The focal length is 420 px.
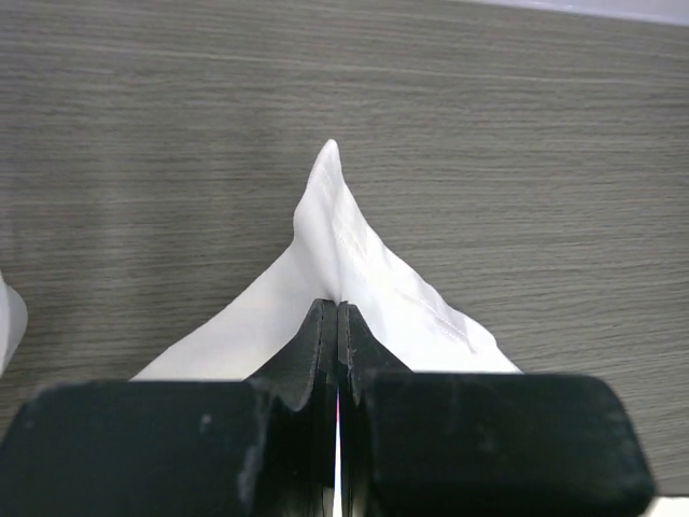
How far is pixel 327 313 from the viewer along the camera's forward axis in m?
0.13

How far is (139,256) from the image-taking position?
19.2 cm

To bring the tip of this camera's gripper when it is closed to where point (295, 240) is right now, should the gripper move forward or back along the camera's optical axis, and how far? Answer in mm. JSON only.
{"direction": "forward", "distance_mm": 52}

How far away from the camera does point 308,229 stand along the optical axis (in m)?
0.19

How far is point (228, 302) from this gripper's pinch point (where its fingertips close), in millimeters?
71

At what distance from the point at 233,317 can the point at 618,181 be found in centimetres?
22.9

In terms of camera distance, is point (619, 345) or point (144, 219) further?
point (619, 345)

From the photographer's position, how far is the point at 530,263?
0.23 m

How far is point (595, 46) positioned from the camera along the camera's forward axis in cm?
24.5

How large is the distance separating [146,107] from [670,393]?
1.063ft

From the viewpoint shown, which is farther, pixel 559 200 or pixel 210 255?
pixel 559 200

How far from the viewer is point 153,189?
0.636ft

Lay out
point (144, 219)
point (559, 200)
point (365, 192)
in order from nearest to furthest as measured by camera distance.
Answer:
point (144, 219), point (365, 192), point (559, 200)

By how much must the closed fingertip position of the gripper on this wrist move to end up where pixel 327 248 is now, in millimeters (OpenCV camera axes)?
(-4, -24, 37)

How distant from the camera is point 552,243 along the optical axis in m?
0.23

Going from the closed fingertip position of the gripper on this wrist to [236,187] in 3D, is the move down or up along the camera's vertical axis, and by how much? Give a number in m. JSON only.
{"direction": "up", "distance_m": 0.053}

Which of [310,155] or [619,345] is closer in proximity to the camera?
[310,155]

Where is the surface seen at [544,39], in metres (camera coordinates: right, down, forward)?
(0.113, -0.126, 0.238)

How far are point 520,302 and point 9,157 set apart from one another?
25.5 centimetres

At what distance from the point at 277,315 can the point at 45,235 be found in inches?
4.23

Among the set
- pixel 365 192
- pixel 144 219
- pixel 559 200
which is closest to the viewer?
pixel 144 219

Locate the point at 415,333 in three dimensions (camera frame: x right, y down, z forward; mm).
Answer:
(35, 37, 213)

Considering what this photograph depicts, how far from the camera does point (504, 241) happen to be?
0.23m

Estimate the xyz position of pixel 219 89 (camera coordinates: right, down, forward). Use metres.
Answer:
(-0.061, -0.082, 0.201)

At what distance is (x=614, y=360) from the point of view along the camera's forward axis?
23.9 cm

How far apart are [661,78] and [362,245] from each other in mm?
215

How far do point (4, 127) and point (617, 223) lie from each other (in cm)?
31.5
